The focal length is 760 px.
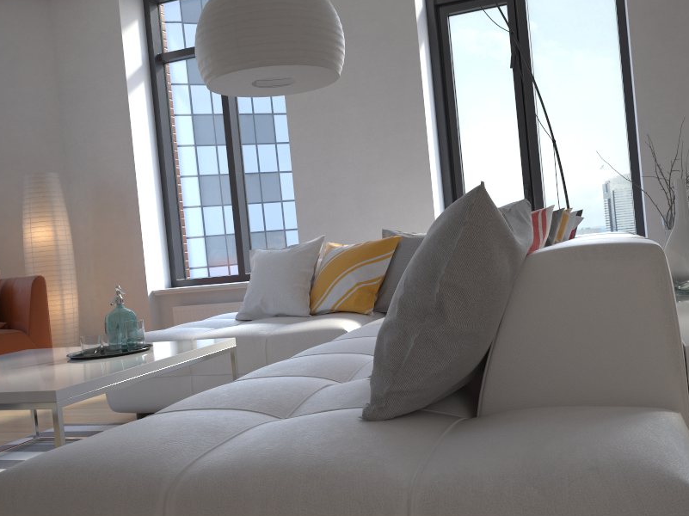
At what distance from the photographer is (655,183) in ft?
15.3

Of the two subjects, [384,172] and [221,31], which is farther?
[384,172]

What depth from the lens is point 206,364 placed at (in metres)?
3.63

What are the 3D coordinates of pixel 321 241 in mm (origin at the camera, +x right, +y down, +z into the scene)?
(-132, -95, 4313)

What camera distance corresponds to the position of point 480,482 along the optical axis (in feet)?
3.59

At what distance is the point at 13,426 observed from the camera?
4036 millimetres

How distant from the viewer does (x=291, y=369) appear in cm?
222

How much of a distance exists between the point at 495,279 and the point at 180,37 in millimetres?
5401

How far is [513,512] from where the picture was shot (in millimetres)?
1046

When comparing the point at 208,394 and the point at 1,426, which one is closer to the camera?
the point at 208,394

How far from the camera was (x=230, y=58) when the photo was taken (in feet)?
9.27

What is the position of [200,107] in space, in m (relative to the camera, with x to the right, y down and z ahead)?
(-1.17, -1.22, 6.19)

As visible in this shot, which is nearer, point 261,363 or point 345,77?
point 261,363

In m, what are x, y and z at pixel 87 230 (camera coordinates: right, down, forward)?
(-2.05, -0.22, 6.05)

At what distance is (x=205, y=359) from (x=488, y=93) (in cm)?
333

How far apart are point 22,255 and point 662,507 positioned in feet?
18.9

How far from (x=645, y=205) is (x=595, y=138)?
2.38 ft

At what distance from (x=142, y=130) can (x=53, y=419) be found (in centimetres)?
421

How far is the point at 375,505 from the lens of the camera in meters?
1.12

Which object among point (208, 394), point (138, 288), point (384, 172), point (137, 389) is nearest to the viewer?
point (208, 394)

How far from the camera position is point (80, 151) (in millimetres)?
6036

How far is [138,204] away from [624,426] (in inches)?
202

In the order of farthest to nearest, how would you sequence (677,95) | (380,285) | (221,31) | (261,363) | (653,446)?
1. (677,95)
2. (380,285)
3. (261,363)
4. (221,31)
5. (653,446)
